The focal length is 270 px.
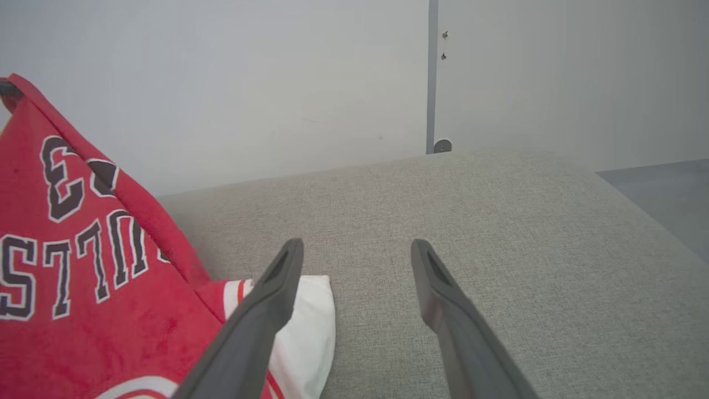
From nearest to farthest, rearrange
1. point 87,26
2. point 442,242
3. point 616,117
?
point 442,242, point 87,26, point 616,117

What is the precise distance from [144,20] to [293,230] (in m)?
0.456

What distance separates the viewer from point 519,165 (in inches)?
13.85

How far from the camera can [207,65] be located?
0.474m

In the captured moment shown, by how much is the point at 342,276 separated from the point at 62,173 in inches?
9.56

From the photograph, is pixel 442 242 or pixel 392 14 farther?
pixel 392 14

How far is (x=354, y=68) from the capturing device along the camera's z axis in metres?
0.494

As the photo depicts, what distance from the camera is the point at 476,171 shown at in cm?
34.9

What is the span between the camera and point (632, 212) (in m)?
0.269

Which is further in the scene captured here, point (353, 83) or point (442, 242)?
point (353, 83)

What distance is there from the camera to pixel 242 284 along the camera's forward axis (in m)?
0.198

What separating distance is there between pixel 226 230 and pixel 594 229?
1.236 ft

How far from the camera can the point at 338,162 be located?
60.6cm

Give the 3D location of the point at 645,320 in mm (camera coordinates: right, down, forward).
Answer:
(205, 71, 183)

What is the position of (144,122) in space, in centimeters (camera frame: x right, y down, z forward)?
(-41.8, -19.5, 52.7)

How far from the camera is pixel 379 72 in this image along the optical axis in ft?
1.640

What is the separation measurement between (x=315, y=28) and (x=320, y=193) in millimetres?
307

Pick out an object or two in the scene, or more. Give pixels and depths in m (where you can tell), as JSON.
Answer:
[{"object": "pale wall", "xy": [250, 83], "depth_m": 0.499}, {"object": "grey cushion", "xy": [498, 233], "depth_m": 0.257}, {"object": "garment", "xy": [83, 277]}]
